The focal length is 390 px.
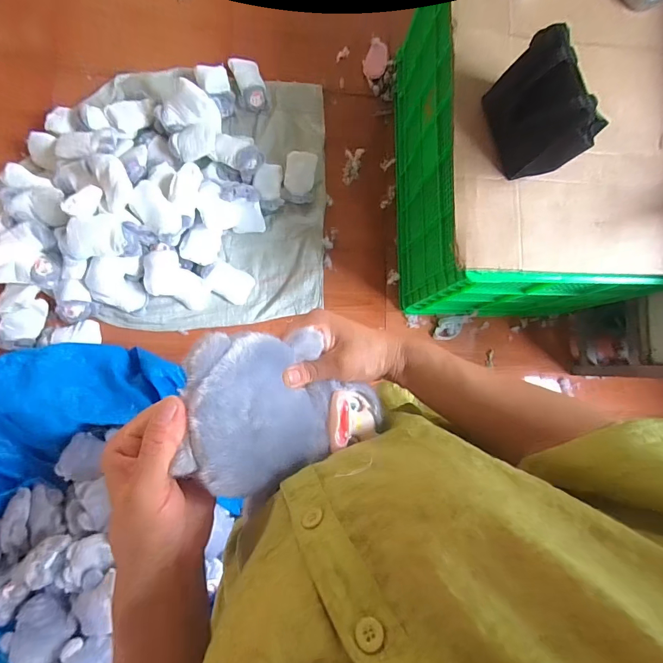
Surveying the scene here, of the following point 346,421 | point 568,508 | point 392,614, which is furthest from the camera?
point 346,421

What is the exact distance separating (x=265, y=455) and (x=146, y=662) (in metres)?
0.155

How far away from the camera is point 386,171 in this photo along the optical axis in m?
1.466

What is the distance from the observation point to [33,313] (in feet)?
4.138

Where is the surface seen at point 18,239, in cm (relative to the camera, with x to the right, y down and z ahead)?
(-92.4, -27.2, 114.9)

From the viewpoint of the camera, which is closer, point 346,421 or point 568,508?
point 568,508

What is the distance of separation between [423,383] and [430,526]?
173 mm

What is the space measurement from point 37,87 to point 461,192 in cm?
145.6

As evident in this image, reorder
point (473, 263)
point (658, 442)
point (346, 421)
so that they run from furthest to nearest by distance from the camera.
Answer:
point (473, 263) → point (346, 421) → point (658, 442)

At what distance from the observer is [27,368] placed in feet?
3.581

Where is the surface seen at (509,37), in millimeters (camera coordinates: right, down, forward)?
(423, -700, 926)

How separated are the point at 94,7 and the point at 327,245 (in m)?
1.093

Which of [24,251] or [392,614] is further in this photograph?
[24,251]

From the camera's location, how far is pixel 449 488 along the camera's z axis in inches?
8.05

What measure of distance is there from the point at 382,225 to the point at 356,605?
1.379 metres

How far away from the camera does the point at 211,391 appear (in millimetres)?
257

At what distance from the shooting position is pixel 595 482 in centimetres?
23.7

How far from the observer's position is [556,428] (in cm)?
30.1

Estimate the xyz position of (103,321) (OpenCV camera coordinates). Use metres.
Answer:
(-0.779, -0.034, 1.331)

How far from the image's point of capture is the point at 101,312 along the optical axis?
132.1 cm

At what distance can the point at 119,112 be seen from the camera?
126.4 cm

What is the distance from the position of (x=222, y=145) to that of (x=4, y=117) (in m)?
0.745

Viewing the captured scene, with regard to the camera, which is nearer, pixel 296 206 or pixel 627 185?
pixel 627 185
